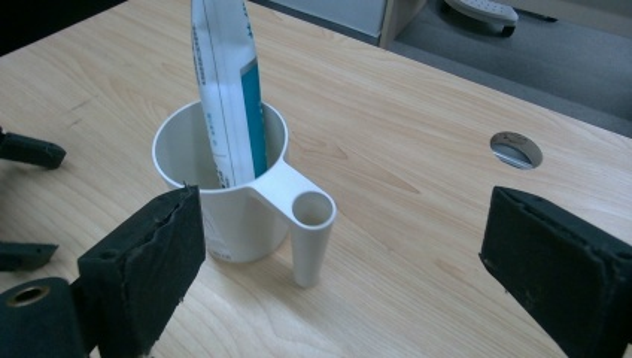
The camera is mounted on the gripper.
Find the distance between the point at [300, 78] and the camera. Answer in cm. Number only.
37.5
The hollow handle near [310, 230] — depth? Answer in cm. Number only.
14.9
hey which is further back, the point at [267, 199] or the point at [427, 49]
point at [427, 49]
Which one is less deep in the scene, the point at [370, 211] or the tube near [224, 88]?
tube near [224, 88]
What's the depth to the point at [343, 60]? Answer in cm. Number only.
40.0
Compute the depth of the point at [531, 64] in camera coordinates. Answer in cm. Number only.
150.5
Along the viewing direction, how far away is the cup near [224, 217]? Answer in cm. Number only.
17.8
